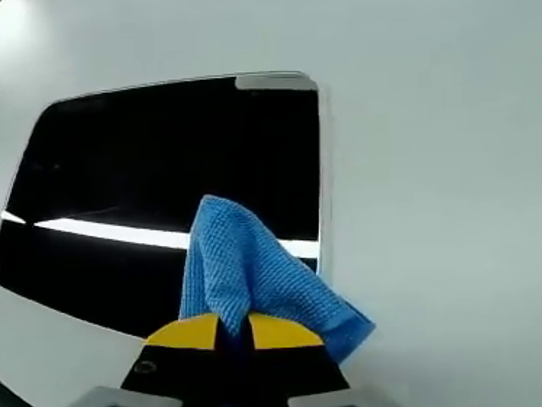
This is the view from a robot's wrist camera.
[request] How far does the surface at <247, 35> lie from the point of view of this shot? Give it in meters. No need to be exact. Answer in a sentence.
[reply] In camera coordinates, the surface at <247, 35> has a depth of 0.20 m.
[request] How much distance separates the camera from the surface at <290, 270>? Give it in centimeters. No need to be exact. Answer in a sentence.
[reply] The range from the camera to the surface at <290, 270> is 11 cm.
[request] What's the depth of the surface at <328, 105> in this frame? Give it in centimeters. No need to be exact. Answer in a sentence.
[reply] The distance from the camera to the surface at <328, 105> is 17 cm.
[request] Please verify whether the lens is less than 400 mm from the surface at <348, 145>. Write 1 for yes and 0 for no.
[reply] 1
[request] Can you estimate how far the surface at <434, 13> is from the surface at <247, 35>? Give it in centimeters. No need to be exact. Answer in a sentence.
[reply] Measured in 3D, the distance from the surface at <247, 35> to the surface at <434, 13> is 16 cm.
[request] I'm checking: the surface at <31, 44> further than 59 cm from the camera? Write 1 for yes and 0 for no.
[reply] 0
